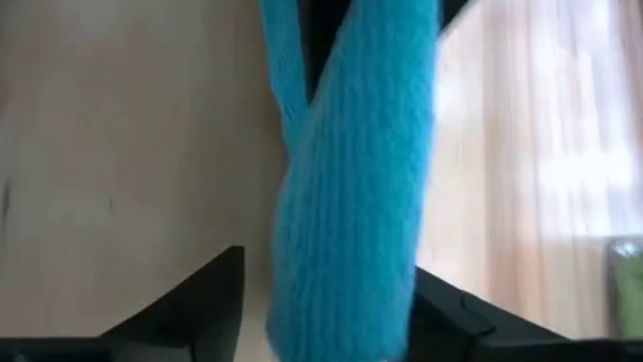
How much should the hand move in the plane perpendicular to the gripper's axis to point right at the sky-blue microfiber towel seen at column 358, row 135? In inches, please. Digits only. Use signs: + is right and up.
0.2, 1.7
Tell me the distance between the camera and the sky-blue microfiber towel seen at column 358, row 135. In inches, please. Digits only.
2.7
